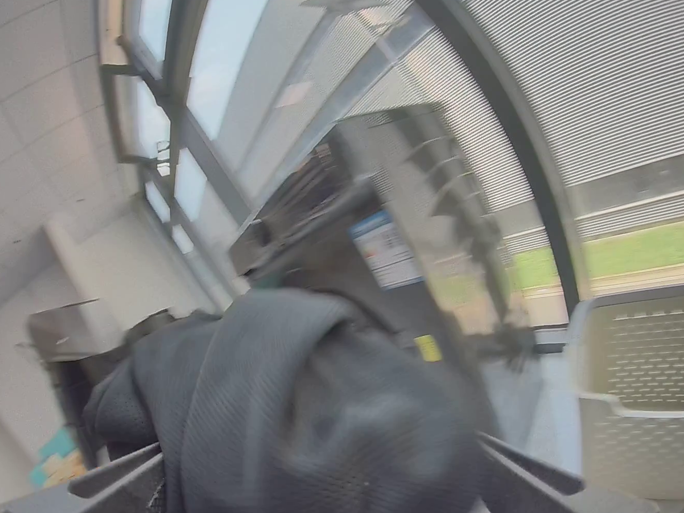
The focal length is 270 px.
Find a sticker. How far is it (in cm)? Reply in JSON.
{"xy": [390, 260], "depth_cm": 36.3}
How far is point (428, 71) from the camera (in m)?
0.573
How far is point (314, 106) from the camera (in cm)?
90.0
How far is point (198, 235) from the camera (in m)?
2.894
